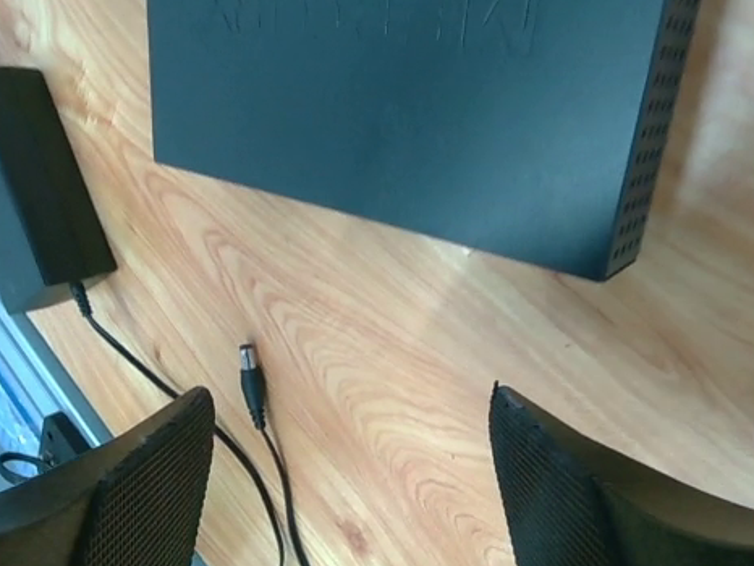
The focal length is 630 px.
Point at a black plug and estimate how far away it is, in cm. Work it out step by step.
Location: (254, 387)
Endpoints: (251, 345), (255, 425)
Size in the image = sqrt((255 - 251)**2 + (425 - 345)**2) = 80 px
Physical size ~ 3.3 cm
Depth = focal length * physical size / size in the image = 630 * 3.3 / 80 = 26.0 cm
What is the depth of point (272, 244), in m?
0.229
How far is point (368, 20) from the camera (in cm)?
14.8
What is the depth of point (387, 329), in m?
0.205
